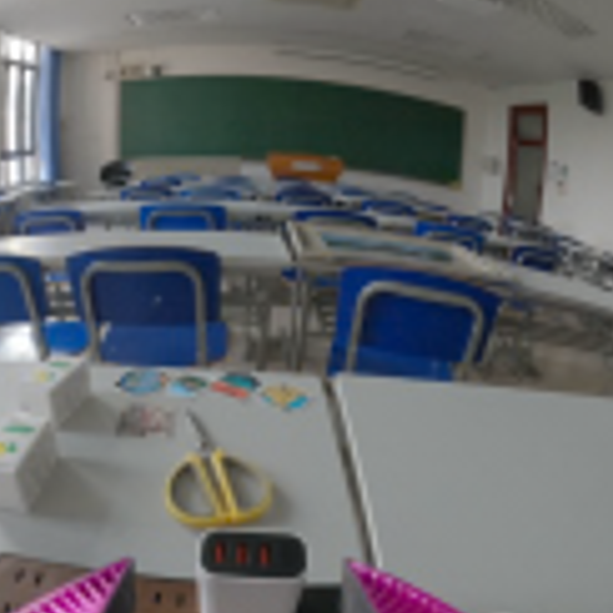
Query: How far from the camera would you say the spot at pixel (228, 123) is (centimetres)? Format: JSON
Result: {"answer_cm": 636.3}
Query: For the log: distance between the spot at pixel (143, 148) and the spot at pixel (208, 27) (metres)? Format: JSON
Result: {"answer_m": 2.224}
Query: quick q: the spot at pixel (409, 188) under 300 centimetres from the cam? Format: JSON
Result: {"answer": false}
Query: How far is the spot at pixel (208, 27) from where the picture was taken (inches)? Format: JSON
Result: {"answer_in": 204.4}
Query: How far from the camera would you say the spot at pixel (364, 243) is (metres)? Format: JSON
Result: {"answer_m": 1.288}
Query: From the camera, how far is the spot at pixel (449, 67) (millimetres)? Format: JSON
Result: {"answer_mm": 6083}
